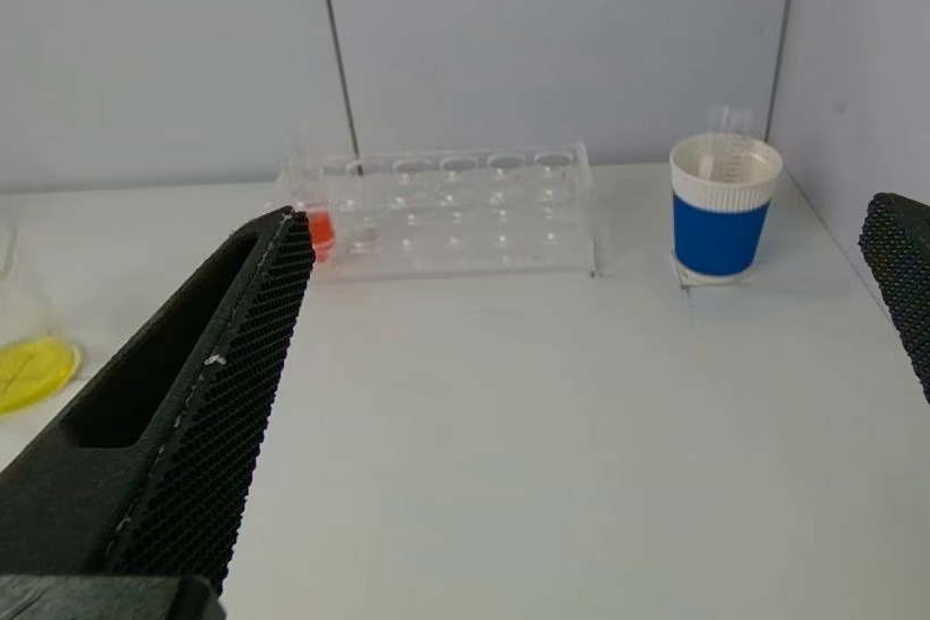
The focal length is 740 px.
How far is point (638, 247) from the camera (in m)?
0.583
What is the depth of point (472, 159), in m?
0.704
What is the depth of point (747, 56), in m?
0.666
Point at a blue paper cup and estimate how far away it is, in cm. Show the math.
Location: (723, 203)
Edges: (726, 135), (726, 281)
Span in the image = 281 - 135 = 146 px
Real span ≈ 10.6 cm
Depth = focal length × real span / span in the image = 740 × 10.6 / 146 = 53.7 cm
